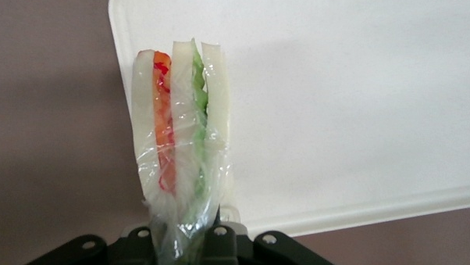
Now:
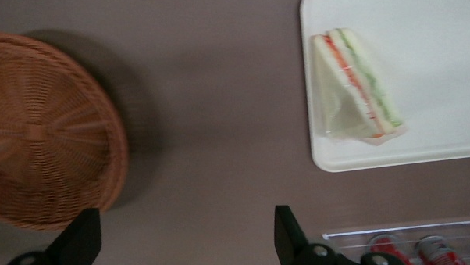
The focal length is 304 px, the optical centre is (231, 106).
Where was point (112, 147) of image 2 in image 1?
out of view
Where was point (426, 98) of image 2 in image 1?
[313, 145]
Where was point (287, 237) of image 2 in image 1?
on the gripper
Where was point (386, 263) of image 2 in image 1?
on the gripper
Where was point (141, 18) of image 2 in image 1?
out of view
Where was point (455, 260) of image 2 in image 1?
out of view
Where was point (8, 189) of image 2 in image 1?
out of view
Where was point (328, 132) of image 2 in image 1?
hidden
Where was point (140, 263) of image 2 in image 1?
out of view
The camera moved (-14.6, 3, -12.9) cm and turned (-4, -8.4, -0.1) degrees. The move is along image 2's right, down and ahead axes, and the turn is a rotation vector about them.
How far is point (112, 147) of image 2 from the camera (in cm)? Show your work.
Match in image 1: out of view, so can't triangulate
Depth by eye ≈ 41.3 cm
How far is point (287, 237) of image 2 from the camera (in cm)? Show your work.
Match in image 1: it moves with the camera, so can't triangulate
Depth by eye ≈ 11.9 cm
